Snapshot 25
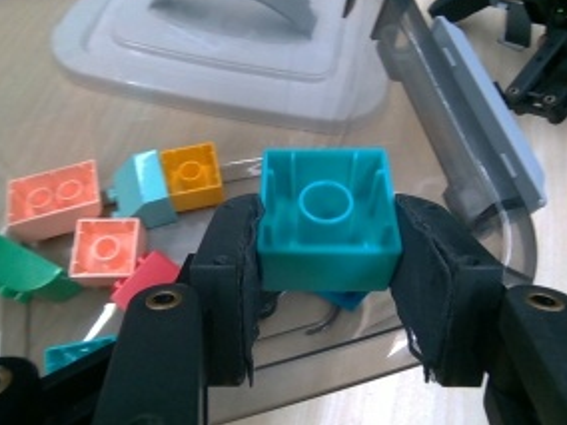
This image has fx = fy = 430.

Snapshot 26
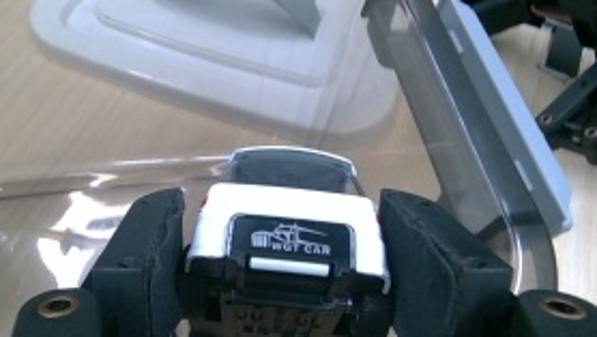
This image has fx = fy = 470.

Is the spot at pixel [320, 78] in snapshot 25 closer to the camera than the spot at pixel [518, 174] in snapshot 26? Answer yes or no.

No

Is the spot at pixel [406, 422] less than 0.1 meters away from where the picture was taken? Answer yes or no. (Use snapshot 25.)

No

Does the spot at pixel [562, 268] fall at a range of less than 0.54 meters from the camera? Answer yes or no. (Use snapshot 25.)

Yes

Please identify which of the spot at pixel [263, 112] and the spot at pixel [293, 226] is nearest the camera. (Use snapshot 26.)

spot at pixel [293, 226]

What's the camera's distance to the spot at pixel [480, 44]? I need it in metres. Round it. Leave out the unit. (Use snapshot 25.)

0.33

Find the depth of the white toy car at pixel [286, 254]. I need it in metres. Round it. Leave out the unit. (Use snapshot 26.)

0.09

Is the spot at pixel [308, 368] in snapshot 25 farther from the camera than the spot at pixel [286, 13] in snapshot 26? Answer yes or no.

No

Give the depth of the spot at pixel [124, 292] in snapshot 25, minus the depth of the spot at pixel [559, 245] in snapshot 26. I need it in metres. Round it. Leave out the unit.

-0.06

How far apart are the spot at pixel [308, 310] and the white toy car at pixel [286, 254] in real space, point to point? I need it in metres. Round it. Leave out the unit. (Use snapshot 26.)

0.01

